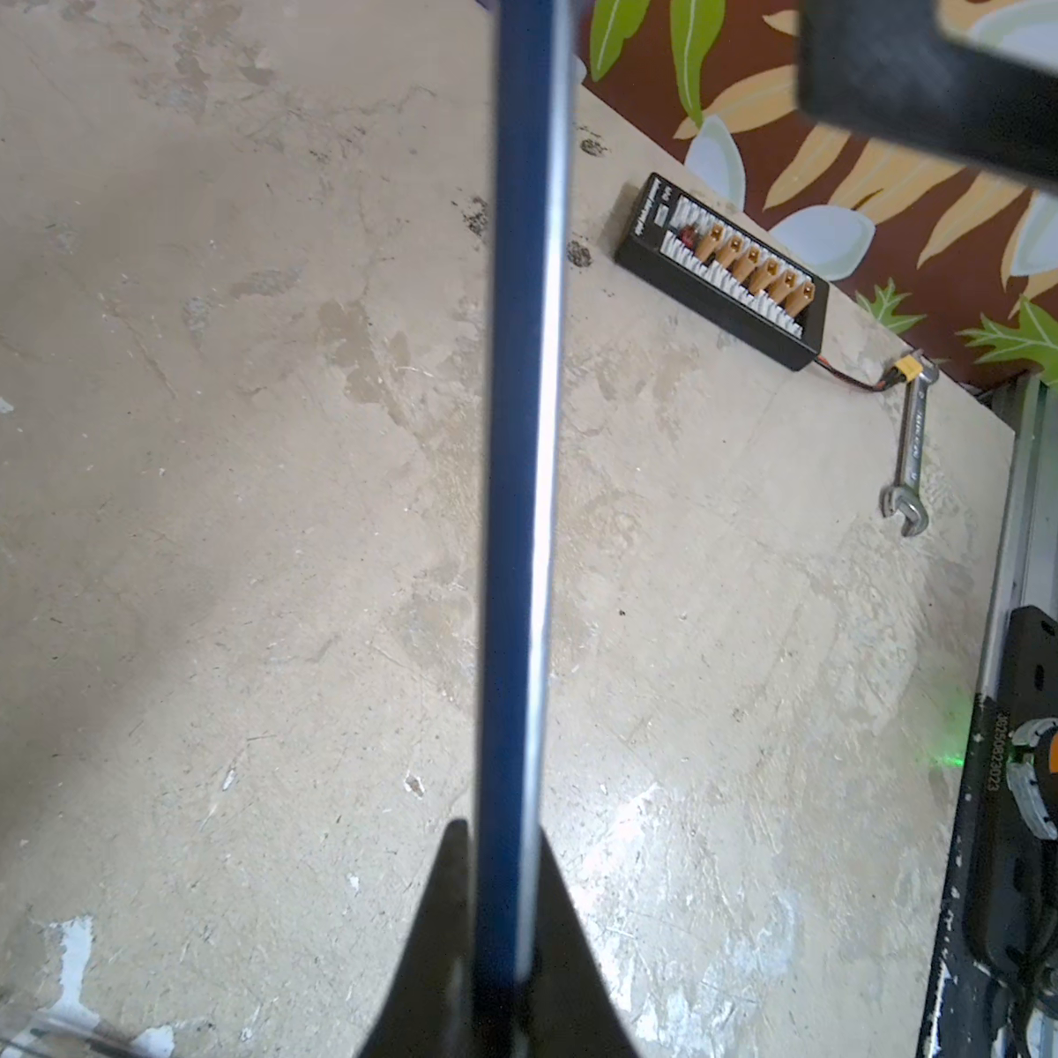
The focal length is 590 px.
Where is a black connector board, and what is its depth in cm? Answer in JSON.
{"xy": [668, 226], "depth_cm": 37.7}
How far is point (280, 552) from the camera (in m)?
0.258
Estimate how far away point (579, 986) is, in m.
0.064
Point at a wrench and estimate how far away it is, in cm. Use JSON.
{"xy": [897, 501], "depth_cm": 37.5}
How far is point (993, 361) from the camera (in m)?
0.479
